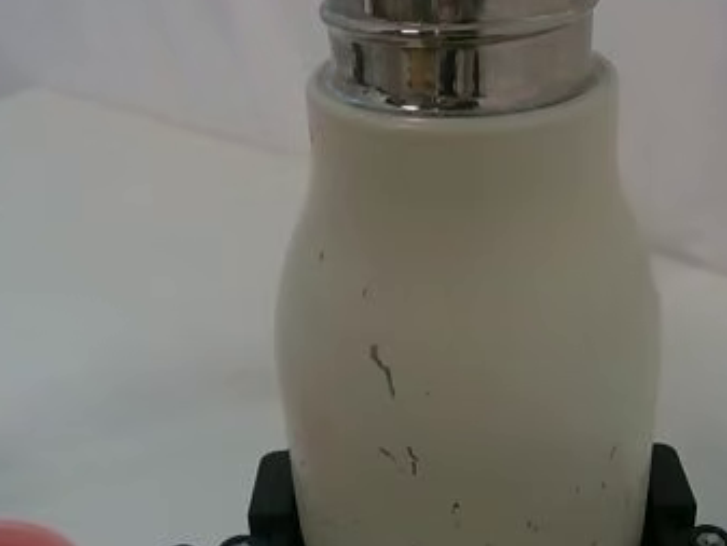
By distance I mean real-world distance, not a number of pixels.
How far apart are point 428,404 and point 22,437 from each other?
0.300m

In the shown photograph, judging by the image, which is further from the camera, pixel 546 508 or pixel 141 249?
pixel 141 249

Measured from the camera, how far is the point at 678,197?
44.9cm

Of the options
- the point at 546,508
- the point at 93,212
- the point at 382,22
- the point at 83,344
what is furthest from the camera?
the point at 93,212

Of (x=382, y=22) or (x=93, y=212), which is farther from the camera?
(x=93, y=212)

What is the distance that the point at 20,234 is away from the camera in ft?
1.777

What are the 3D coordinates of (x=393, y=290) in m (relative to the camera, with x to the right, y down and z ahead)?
(0.004, 0.002, 0.122)

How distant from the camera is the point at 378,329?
4.92 inches

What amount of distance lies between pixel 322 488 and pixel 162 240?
15.77 inches

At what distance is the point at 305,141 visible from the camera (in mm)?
598

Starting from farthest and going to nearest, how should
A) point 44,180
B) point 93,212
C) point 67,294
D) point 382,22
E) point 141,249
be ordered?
point 44,180, point 93,212, point 141,249, point 67,294, point 382,22

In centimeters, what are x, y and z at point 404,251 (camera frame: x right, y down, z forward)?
(0.6, -0.3, 11.9)

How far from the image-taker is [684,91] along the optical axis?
1.373ft

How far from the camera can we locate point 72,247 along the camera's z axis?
1.719 feet

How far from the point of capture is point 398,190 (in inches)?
4.57

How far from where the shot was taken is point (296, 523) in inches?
6.31

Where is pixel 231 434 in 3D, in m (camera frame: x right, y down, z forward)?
(-0.055, 0.068, 0.373)

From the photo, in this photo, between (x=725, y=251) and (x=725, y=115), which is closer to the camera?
(x=725, y=115)

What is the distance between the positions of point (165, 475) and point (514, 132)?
280 millimetres

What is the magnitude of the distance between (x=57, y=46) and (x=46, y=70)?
3.3 centimetres

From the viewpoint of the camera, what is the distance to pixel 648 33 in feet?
1.361

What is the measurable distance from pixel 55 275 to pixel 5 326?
0.052 meters

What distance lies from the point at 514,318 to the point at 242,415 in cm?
27.7
